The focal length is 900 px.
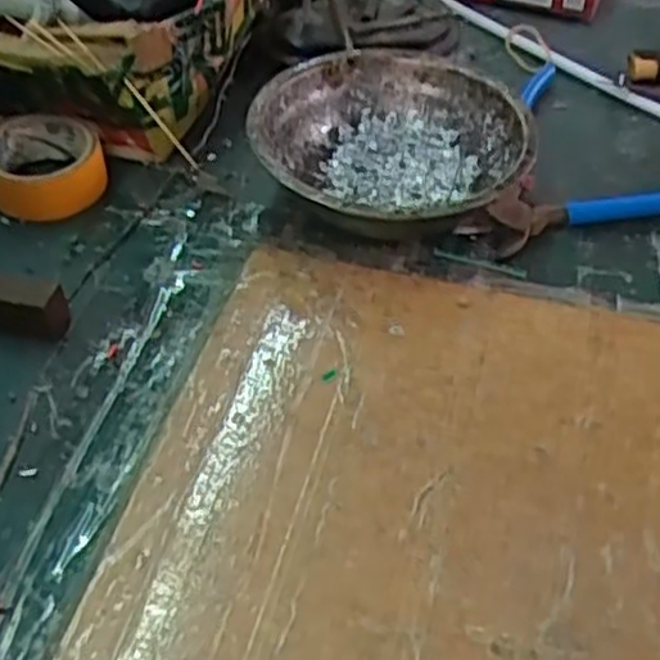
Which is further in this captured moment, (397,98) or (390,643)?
(397,98)

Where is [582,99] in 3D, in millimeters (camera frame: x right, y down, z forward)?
(138, -126, 485)

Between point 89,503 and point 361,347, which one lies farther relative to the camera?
point 361,347

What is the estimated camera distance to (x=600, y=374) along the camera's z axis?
0.35 metres

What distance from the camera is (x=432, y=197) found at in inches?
16.48

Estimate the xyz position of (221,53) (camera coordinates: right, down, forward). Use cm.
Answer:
(-5.4, -13.7, 44.4)

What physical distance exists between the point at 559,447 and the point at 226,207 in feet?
0.63

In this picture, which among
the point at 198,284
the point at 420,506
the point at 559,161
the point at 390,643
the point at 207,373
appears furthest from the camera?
the point at 559,161

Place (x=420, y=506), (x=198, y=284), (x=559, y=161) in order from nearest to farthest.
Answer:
(x=420, y=506) < (x=198, y=284) < (x=559, y=161)

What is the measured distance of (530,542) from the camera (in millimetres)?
302

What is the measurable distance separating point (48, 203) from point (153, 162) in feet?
0.19

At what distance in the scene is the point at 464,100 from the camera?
1.436ft

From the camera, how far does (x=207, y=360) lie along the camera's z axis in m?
0.35

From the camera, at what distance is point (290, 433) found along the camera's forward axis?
33.1 centimetres

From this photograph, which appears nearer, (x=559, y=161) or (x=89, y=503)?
(x=89, y=503)

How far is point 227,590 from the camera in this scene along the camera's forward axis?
291mm

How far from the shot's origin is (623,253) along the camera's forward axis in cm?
40.2

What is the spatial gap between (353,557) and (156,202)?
207 millimetres

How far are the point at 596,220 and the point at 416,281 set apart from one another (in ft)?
0.31

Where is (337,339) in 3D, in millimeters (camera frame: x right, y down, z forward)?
(3, 4, 363)

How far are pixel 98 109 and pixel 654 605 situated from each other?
322 mm

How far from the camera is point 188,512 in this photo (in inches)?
12.17

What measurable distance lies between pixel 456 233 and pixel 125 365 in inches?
6.16
